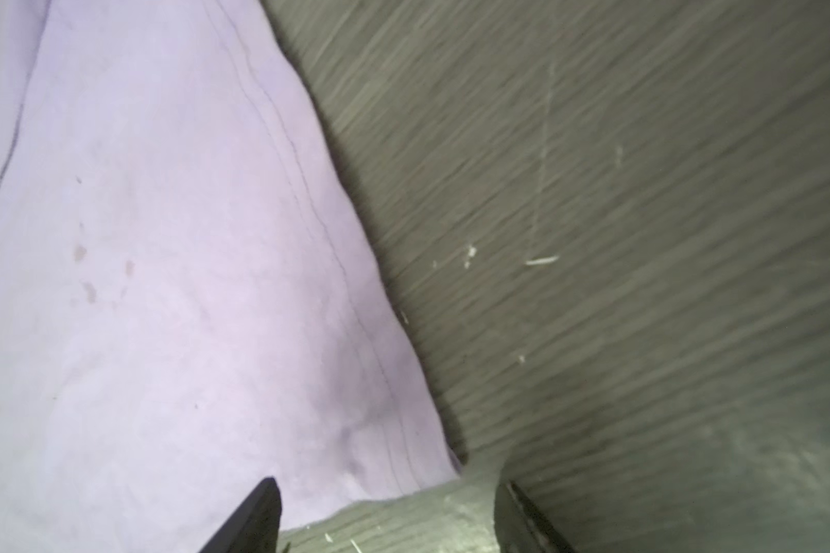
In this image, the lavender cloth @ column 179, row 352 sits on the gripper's left.
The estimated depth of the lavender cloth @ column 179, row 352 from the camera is 15 centimeters.
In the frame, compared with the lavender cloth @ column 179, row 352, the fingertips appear lower.
